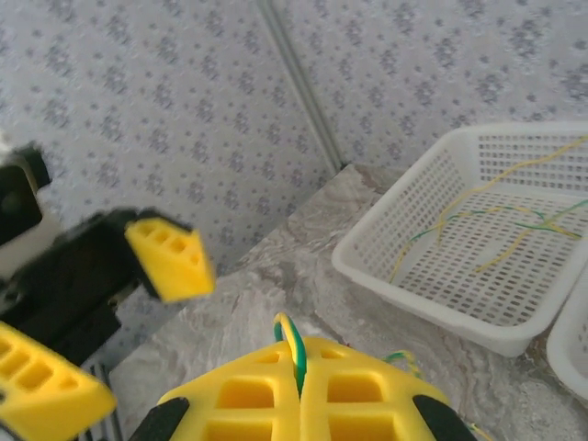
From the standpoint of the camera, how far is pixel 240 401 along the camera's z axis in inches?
2.87

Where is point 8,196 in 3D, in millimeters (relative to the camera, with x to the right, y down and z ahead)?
(-138, -12, 170)

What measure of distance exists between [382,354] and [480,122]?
1.325ft

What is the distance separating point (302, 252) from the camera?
0.711 m

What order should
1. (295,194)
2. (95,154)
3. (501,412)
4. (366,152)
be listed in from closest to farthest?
(501,412), (95,154), (366,152), (295,194)

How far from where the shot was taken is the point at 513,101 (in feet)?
1.717

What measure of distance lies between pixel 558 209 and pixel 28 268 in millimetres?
603

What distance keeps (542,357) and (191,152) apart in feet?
2.210

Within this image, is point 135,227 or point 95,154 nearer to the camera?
point 135,227

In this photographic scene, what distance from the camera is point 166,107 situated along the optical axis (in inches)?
27.68

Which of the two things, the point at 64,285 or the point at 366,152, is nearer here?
the point at 64,285

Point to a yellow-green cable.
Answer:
(296, 338)

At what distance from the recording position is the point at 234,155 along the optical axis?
0.808 m

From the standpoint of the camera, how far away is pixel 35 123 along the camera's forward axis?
591 mm

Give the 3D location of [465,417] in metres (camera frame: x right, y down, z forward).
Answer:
(0.175, 0.203, 0.366)

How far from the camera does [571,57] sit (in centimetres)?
43.7

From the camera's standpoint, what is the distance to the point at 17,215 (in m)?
0.179
